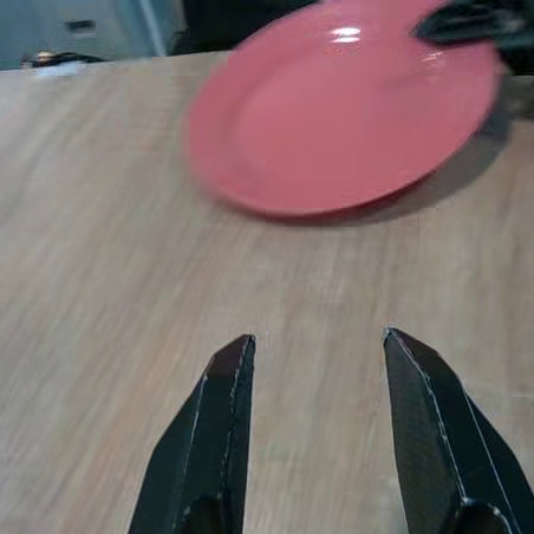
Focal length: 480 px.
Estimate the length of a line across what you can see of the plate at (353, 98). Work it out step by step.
True span ≈ 21.8 cm
Edge pixels: (188, 154), (494, 52)
Span in the image = √((494 − 188)² + (154 − 52)²) = 323 px
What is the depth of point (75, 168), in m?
0.418
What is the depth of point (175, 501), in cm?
6.4
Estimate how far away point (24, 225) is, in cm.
38.0
